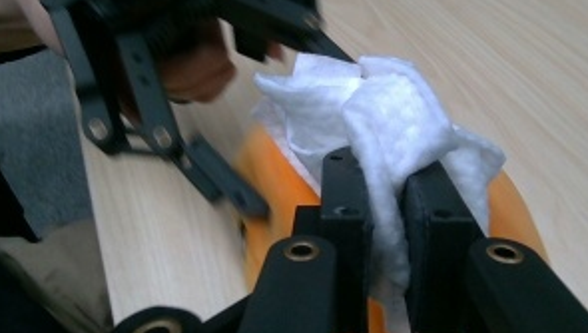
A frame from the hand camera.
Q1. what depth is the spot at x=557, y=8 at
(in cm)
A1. 35.7 cm

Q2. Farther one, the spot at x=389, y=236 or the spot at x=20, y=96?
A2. the spot at x=20, y=96

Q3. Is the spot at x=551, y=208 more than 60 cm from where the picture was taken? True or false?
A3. false

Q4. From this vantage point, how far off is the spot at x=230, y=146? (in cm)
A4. 30.4 cm

